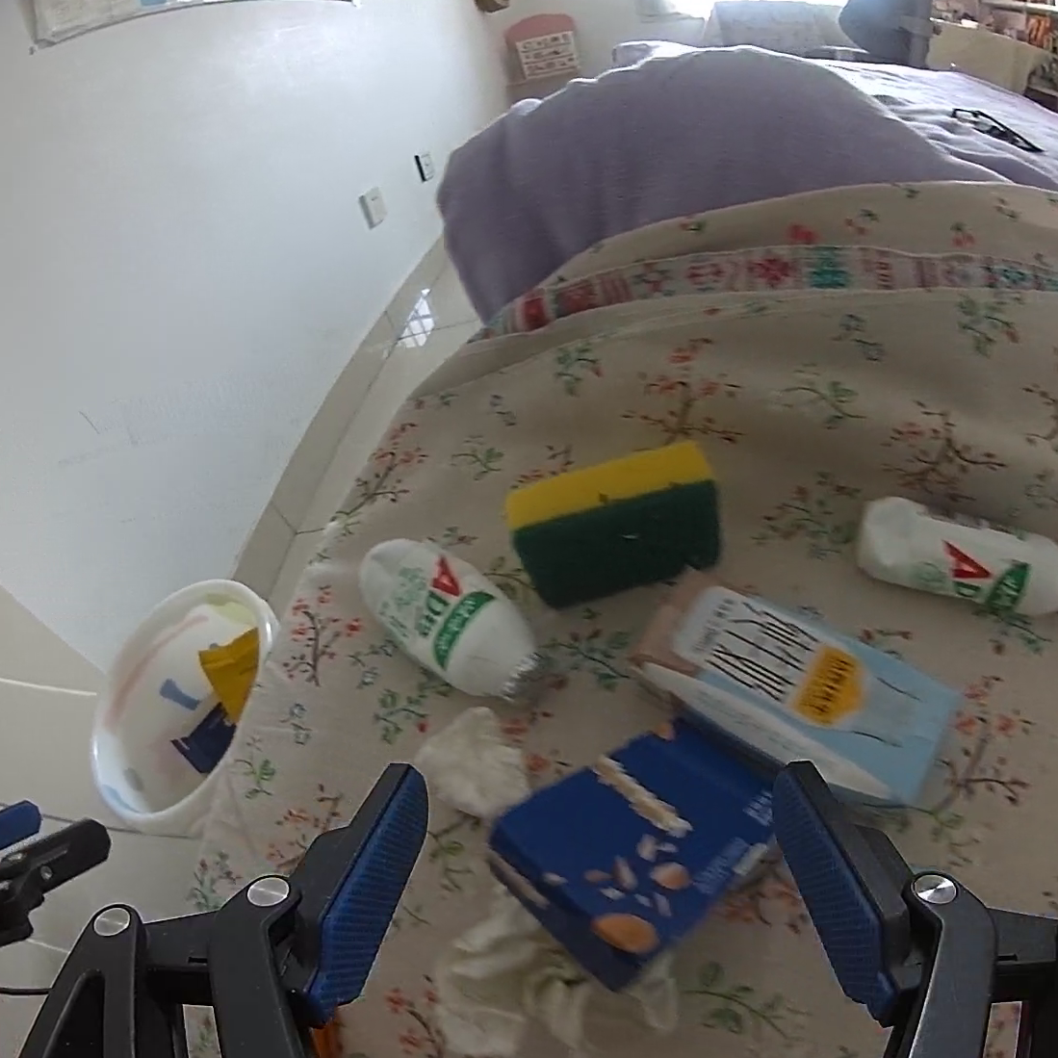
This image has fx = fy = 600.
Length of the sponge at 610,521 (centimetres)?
9 centimetres

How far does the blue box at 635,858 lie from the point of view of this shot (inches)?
6 inches

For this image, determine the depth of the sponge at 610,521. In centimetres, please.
24 centimetres

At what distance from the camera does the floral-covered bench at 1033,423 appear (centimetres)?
21 centimetres

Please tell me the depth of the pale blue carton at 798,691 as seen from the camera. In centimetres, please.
20 centimetres

